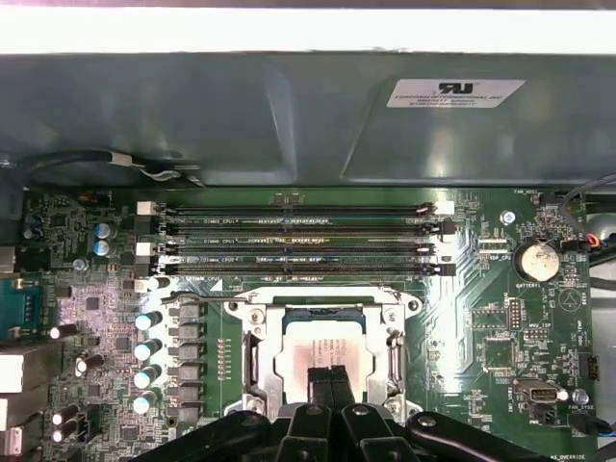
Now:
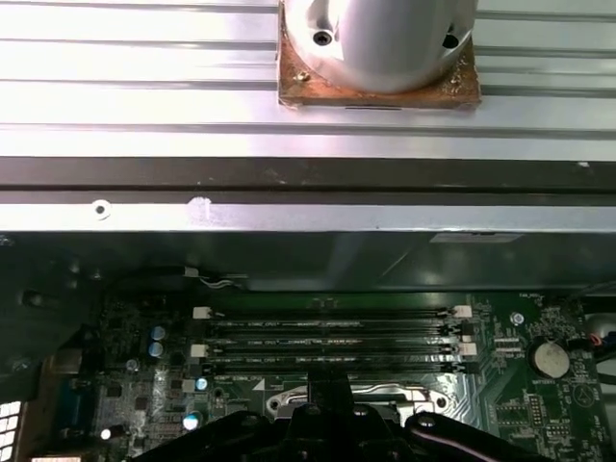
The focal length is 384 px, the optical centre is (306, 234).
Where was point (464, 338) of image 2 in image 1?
[444, 237]
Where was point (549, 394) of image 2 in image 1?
[532, 297]
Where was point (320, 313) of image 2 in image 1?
[284, 209]
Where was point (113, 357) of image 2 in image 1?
[59, 257]
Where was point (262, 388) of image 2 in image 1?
[220, 289]
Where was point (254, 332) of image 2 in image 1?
[210, 230]
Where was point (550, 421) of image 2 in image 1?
[529, 325]
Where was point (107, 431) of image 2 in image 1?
[55, 330]
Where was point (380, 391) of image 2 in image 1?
[347, 293]
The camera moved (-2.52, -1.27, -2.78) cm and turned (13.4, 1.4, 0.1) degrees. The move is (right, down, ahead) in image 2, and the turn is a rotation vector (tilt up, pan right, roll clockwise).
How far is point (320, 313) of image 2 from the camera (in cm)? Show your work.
Match in image 1: (284, 209)
Lens distortion: small
Corrected for the turn = (284, 209) rotated by (-13.4, -1.4, -0.1) degrees = (274, 300)
Parallax in x = 274 - 320 = -46 px
Pixels from centre = 274 - 306 = -32 px
Depth = (focal length × move right - pixels from centre × move ahead) / parallax = (384 × (-2.52) - (-32) × (-2.78)) / (-46) = (-967.68 - 88.96) / (-46) = -1056.64 / (-46) = 23.0 cm
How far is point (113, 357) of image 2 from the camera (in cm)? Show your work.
Match in image 1: (59, 257)
Lens distortion: small
Corrected for the turn = (59, 257) rotated by (-13.4, -1.4, -0.1) degrees = (34, 352)
Parallax in x = 34 - 113 = -79 px
Pixels from centre = 34 - 306 = -272 px
Depth = (focal length × move right - pixels from centre × move ahead) / parallax = (384 × (-2.52) - (-272) × (-2.78)) / (-79) = (-967.68 - 756.16) / (-79) = -1723.84 / (-79) = 21.8 cm
